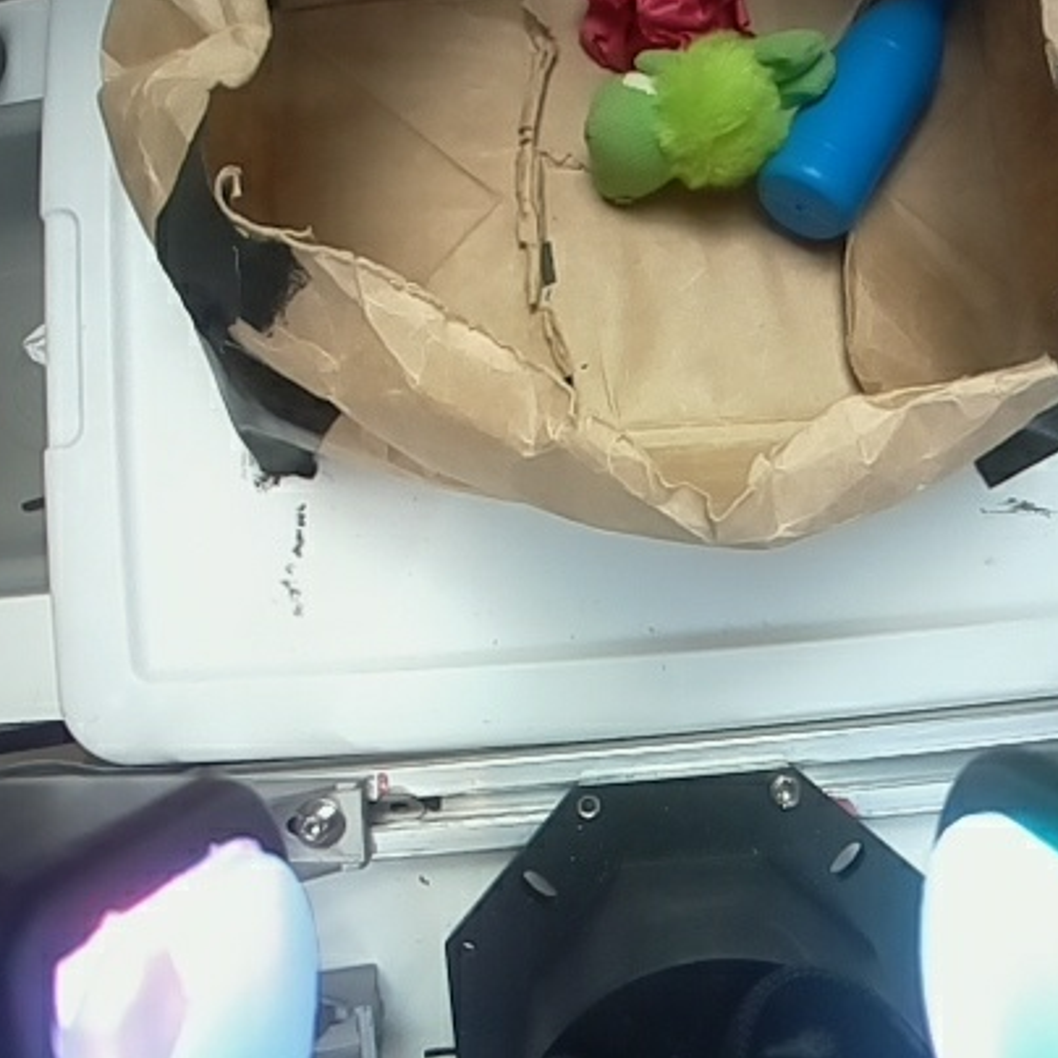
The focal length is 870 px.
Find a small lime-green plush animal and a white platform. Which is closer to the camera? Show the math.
Small lime-green plush animal: at (700, 113), depth ≈ 24.9 cm
White platform: at (352, 611), depth ≈ 27.9 cm
Compare the depths: 24.9 < 27.9
Closer: small lime-green plush animal
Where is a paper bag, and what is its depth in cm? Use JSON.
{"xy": [352, 79], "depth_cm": 29.0}
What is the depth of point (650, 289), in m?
0.284
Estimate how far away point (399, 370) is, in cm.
16.0
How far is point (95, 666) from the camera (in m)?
0.279
